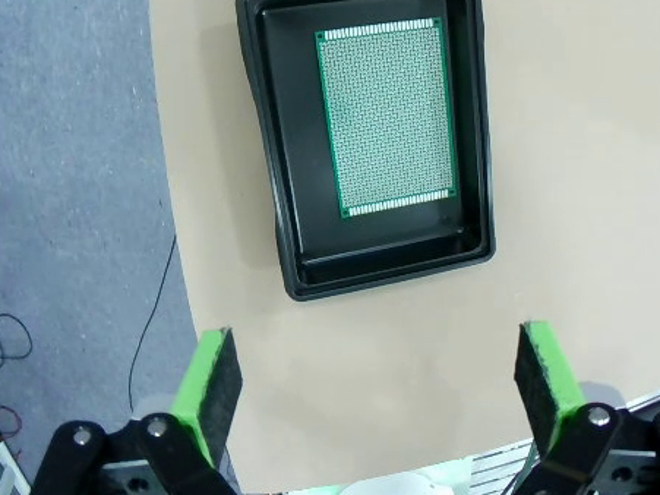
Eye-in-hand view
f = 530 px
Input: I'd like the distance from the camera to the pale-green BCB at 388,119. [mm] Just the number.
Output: 330
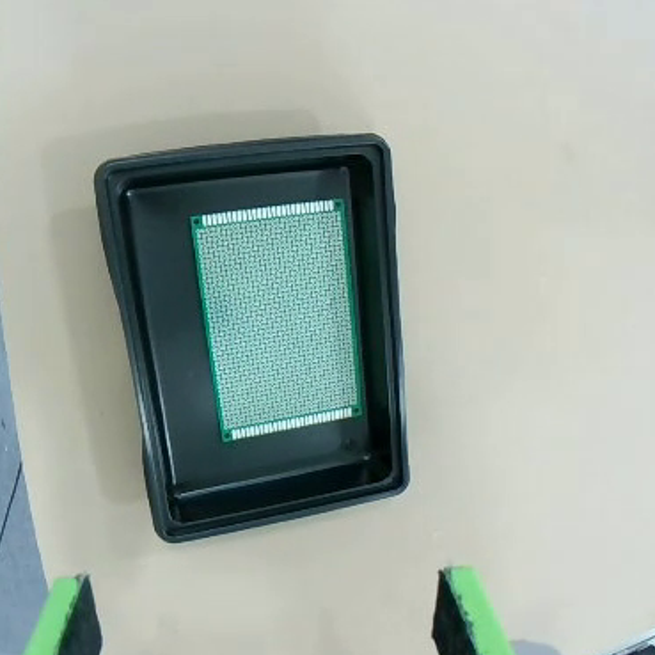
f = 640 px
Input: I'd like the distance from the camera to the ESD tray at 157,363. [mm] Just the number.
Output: 320
